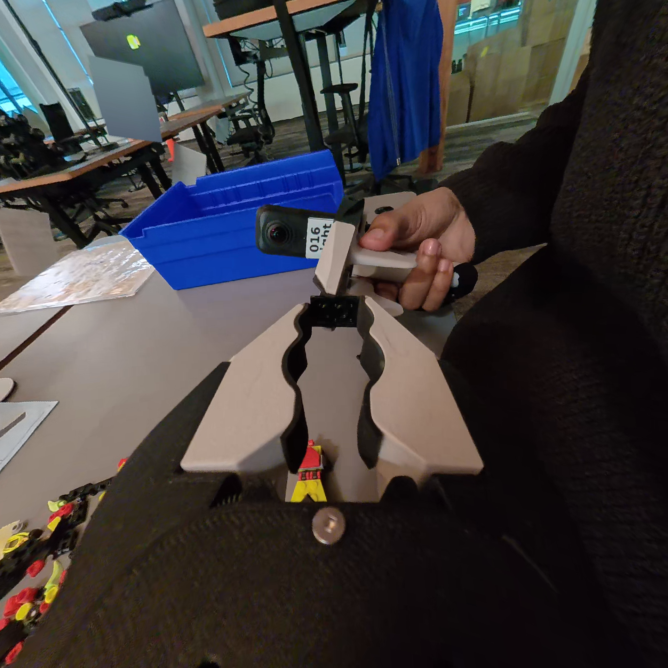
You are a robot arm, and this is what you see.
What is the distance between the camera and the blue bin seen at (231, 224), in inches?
roughly 14 inches

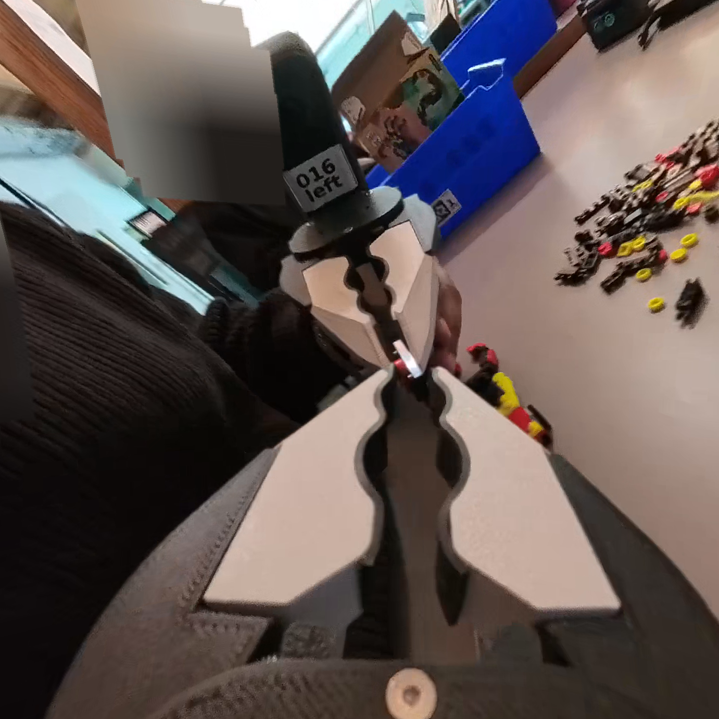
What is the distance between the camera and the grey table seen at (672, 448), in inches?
roughly 6 inches

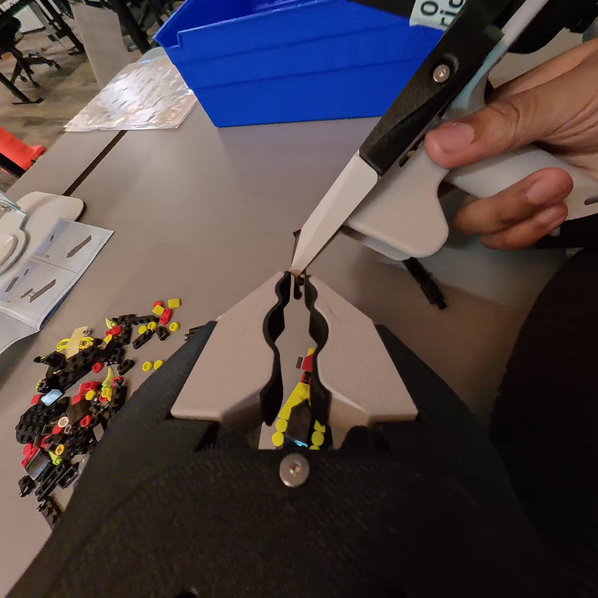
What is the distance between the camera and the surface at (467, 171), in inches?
roughly 5 inches

